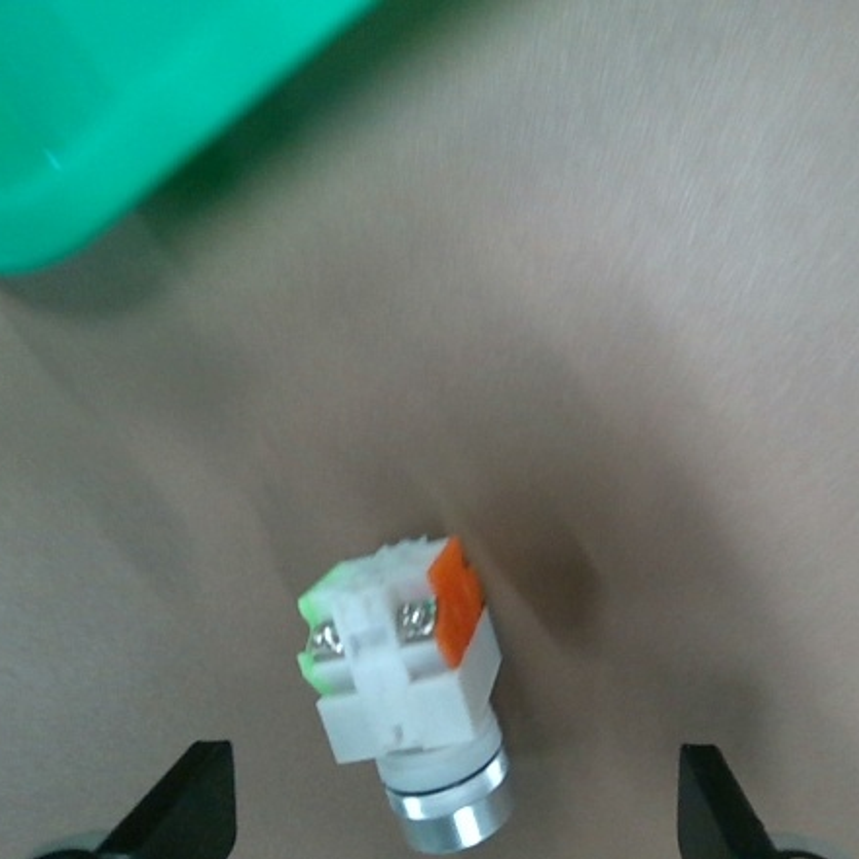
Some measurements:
Prompt: The green tray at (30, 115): how do the jaws need to move on all three axes to get there?
Response: It needs 9 cm left, 14 cm up and 1 cm forward.

